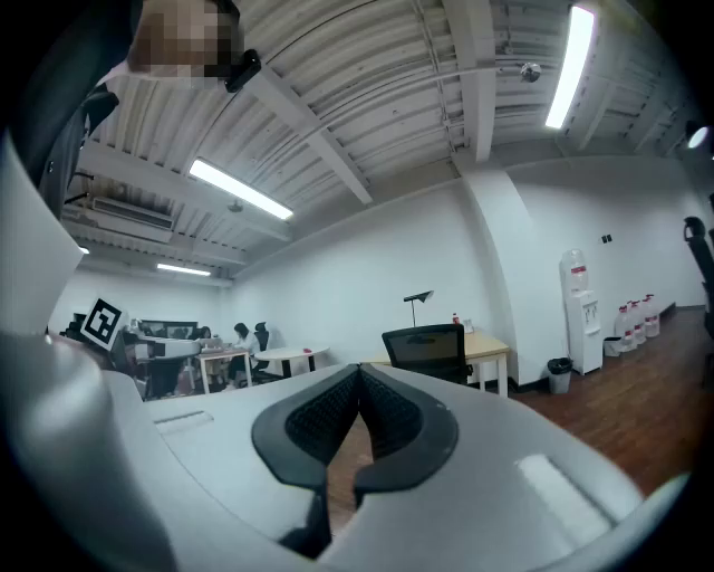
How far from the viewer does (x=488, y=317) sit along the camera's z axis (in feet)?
5.423

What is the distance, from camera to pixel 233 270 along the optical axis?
14.215 ft

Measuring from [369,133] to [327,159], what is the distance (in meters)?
0.613

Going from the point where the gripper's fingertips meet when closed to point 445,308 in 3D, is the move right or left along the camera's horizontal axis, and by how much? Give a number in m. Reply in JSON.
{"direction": "right", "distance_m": 1.028}

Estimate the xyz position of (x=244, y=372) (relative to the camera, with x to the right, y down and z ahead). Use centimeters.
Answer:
(-211.2, 166.4, 248.4)

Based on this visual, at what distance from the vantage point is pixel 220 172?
3.583 feet

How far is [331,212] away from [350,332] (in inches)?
77.90

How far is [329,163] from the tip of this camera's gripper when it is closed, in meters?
2.056

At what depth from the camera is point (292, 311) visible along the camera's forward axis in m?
3.009

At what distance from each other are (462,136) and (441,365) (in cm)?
261.2

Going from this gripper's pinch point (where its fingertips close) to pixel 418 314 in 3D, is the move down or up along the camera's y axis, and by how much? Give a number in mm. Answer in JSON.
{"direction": "down", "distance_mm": 367}

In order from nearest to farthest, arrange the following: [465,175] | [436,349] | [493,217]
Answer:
[436,349]
[493,217]
[465,175]

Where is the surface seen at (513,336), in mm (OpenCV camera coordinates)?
(1562, 571, 1327)

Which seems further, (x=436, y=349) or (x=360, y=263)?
(x=360, y=263)

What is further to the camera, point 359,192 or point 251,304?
point 251,304

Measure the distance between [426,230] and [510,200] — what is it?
109.5cm

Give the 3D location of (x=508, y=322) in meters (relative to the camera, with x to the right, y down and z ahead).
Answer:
(1.592, 0.447, 1.456)

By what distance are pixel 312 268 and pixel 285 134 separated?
6.649 ft

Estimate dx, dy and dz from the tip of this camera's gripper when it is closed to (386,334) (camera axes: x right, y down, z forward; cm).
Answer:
(16.6, 28.1, 91.1)

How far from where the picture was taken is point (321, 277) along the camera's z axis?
2.771m

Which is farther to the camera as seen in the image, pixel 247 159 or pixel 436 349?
pixel 247 159

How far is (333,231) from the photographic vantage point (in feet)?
9.140

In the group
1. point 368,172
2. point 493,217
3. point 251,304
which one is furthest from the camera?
point 251,304

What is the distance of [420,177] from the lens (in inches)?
83.76

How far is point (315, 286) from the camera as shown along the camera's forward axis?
9.244 ft

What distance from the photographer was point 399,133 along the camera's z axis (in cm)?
160.5

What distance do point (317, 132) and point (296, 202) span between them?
1605 millimetres
